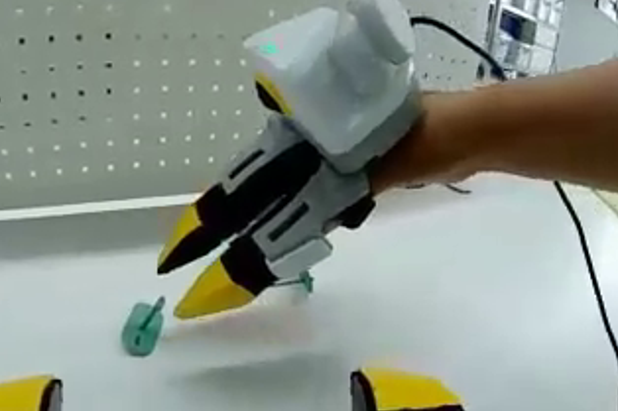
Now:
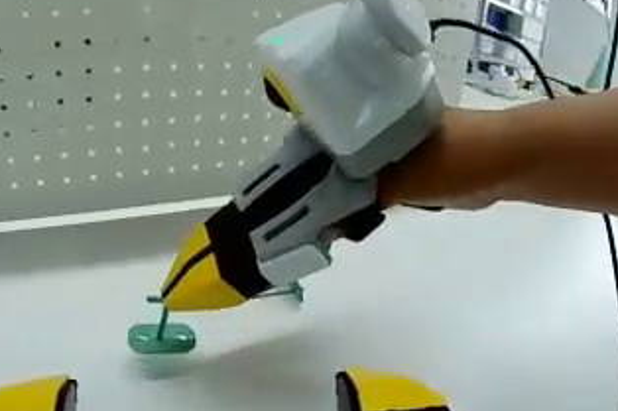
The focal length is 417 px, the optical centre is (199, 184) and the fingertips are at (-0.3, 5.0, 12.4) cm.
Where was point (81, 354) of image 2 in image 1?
[90, 340]
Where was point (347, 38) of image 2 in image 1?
[340, 47]
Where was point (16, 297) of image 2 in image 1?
[31, 282]
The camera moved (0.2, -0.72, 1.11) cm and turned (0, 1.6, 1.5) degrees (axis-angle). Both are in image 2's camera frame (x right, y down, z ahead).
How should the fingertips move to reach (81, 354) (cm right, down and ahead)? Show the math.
In image 1: (90, 340)
Lens distortion: too large to triangulate
Estimated depth ≈ 26.5 cm
Right of the camera ≈ -8.2 cm
Down from the camera ≈ 11.8 cm
Offset = (right, down, depth) - fingertips = (-8.2, 11.8, 26.5) - (-0.3, 5.0, 12.4) = (-7.9, 6.8, 14.1) cm
Between the fingers? no
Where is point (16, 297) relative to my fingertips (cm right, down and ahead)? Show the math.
In image 1: (31, 282)
Lens distortion: too large to triangulate
Estimated depth ≈ 30.7 cm
Right of the camera ≈ -14.9 cm
Down from the camera ≈ 9.2 cm
Offset = (right, down, depth) - fingertips = (-14.9, 9.2, 30.7) - (-0.3, 5.0, 12.4) = (-14.6, 4.2, 18.3) cm
Between the fingers? no
